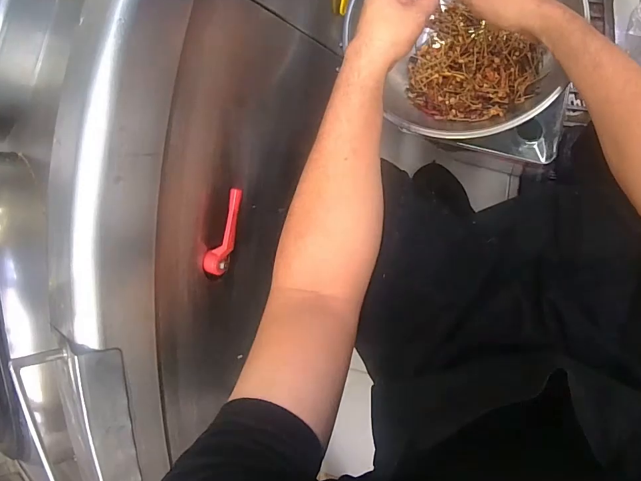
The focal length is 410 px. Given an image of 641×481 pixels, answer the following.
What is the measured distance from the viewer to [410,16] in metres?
0.38

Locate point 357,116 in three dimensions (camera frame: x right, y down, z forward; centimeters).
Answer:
(3.4, -12.0, 38.6)

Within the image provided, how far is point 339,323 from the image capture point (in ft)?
1.21

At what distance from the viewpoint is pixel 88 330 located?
296 millimetres

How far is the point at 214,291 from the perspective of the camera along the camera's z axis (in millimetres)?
438

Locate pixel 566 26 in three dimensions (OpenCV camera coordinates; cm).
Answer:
(21.9, -19.3, 28.4)

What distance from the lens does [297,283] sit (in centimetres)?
37.8

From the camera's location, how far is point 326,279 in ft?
1.25

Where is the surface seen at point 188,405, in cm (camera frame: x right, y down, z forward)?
(-15.2, 18.5, 41.7)

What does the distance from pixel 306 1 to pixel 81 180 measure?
1.395 ft

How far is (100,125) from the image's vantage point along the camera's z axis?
0.28m

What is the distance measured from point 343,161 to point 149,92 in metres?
0.19

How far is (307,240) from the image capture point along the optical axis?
0.38 metres

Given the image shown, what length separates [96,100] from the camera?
27.2 cm

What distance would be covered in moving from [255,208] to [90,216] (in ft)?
0.73
